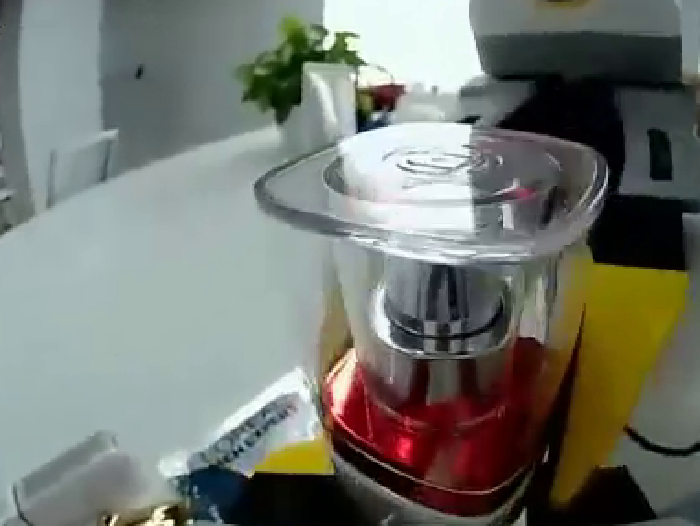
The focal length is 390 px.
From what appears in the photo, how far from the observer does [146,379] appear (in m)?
0.252

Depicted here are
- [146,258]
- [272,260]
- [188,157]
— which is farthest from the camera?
[188,157]

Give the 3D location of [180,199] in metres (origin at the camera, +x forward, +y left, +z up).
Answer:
(0.677, 0.321, 0.117)

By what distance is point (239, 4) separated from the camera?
86.53 inches

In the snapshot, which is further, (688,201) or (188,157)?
(188,157)

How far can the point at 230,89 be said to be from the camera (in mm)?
2485

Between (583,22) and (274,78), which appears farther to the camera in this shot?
(274,78)

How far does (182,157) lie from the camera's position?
1153mm

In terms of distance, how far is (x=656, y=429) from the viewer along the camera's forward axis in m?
0.164

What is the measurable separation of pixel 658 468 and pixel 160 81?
3.328m

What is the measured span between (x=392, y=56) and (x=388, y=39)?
112 millimetres

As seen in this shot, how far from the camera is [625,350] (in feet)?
0.181

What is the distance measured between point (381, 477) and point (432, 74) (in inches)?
94.65

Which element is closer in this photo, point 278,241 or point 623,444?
point 623,444

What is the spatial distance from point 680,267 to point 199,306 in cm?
34.9

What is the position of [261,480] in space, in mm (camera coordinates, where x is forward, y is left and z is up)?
(83, 24, -52)

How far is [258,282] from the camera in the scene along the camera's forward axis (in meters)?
0.371

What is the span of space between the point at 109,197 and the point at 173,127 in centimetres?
227.9

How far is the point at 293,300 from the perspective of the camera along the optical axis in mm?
337

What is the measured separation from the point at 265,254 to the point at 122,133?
3287mm

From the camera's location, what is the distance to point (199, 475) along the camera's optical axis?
0.179 meters

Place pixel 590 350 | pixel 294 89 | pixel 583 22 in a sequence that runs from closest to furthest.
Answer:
pixel 590 350
pixel 583 22
pixel 294 89

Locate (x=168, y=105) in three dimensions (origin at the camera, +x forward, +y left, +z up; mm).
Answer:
(2644, 1474, 1200)
